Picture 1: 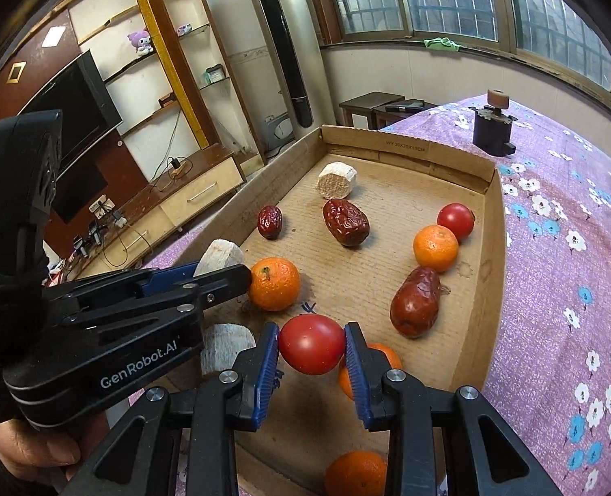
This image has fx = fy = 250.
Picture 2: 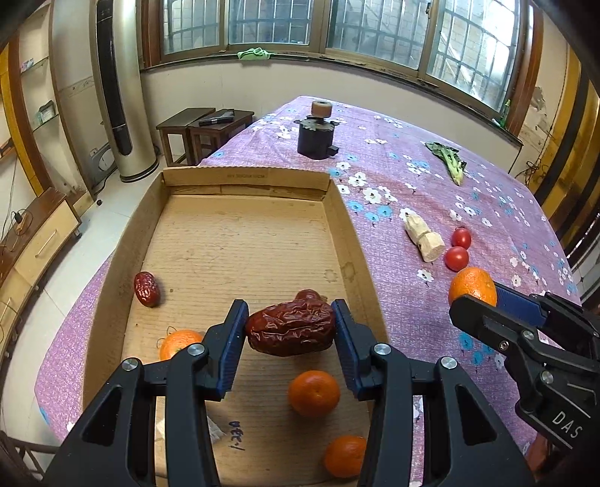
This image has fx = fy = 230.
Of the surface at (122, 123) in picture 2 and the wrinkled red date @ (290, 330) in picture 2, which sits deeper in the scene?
The surface at (122, 123) in picture 2.

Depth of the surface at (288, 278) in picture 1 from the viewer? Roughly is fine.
153 mm.

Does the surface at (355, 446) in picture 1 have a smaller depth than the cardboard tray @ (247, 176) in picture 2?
Yes.

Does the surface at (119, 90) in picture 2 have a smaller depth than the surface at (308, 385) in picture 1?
No.

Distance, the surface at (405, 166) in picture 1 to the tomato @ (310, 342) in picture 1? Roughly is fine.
225 mm.

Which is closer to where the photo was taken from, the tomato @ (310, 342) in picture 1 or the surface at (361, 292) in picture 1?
The tomato @ (310, 342) in picture 1.

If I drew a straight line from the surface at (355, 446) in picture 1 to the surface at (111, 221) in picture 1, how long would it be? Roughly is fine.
1966 mm.

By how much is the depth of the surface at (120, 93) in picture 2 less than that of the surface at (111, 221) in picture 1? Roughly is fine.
412 mm.

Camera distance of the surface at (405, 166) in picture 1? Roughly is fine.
250 mm.

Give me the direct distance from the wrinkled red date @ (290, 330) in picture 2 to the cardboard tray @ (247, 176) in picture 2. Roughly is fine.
197 mm.

